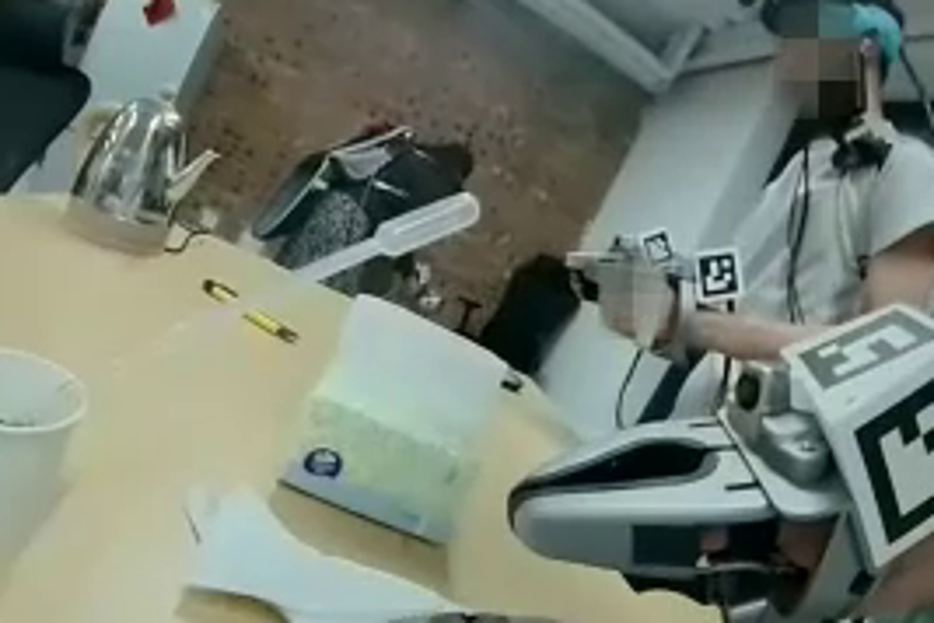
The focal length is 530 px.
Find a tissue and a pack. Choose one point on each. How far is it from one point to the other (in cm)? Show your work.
Tissue: at (285, 572), depth: about 27.6 cm
Pack: at (390, 435), depth: about 37.3 cm
Offset across the image: about 8.1 cm
Depth offset = 37.3 - 27.6 = 9.7 cm
Distance = sqrt(offset across the image^2 + depth offset^2) = sqrt(8.1^2 + 9.7^2) = 12.6 cm
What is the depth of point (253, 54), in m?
2.704
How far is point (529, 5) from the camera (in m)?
2.830
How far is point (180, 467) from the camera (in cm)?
33.3
